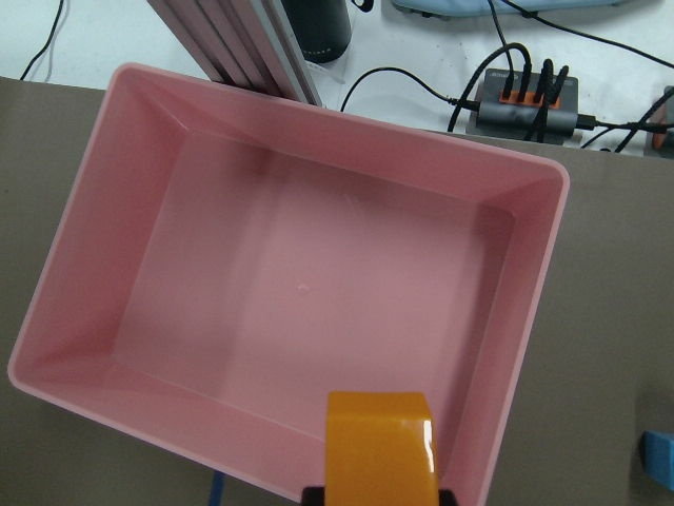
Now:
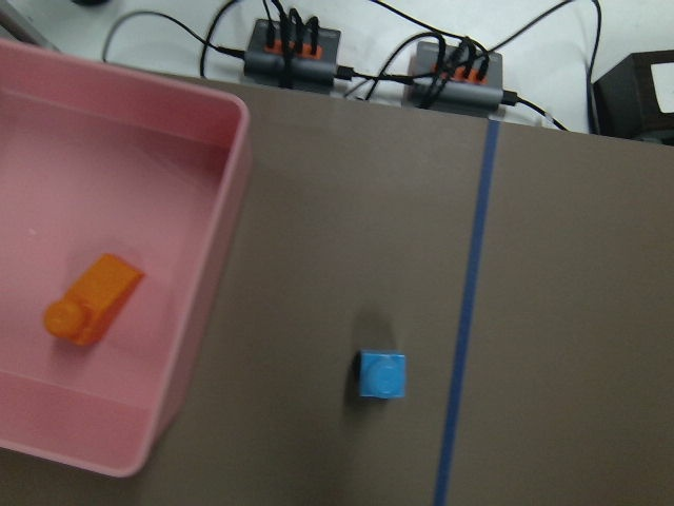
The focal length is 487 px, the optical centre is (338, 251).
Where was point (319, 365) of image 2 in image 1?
[598, 444]
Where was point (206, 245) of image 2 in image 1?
[531, 319]
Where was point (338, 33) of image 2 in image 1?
[575, 80]
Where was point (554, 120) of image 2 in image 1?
out of view
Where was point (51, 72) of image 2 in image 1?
[348, 138]
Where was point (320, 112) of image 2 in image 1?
[591, 168]
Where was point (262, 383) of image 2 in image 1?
[533, 458]
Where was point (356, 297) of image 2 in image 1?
[639, 371]
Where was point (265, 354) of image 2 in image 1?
[536, 427]
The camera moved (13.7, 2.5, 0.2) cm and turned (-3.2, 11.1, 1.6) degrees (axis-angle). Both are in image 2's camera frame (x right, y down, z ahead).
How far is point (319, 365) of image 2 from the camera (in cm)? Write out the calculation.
Match in image 1: (598, 444)
Lens distortion: small
With the camera's turn undone = (598, 444) rotated by (3.2, -11.1, -1.6) degrees = (488, 394)
Disparity in x = 488 - 319 = 169 px
Pixels from centre = 488 - 338 = 150 px
Depth = (focal length * move right - pixels from centre * move ahead) / disparity = (487 * 13.7 - 150 * 0.2) / 169 = (6671.9 - 30) / 169 = 6641.9 / 169 = 39.3 cm
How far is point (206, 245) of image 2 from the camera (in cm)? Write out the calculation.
Match in image 1: (531, 319)
Lens distortion: small
With the camera's turn undone = (531, 319) rotated by (3.2, -11.1, -1.6) degrees = (429, 285)
Disparity in x = 429 - 206 = 223 px
Pixels from centre = 429 - 338 = 91 px
Depth = (focal length * move right - pixels from centre * move ahead) / disparity = (487 * 13.7 - 91 * 0.2) / 223 = (6671.9 - 18.2) / 223 = 6653.7 / 223 = 29.8 cm
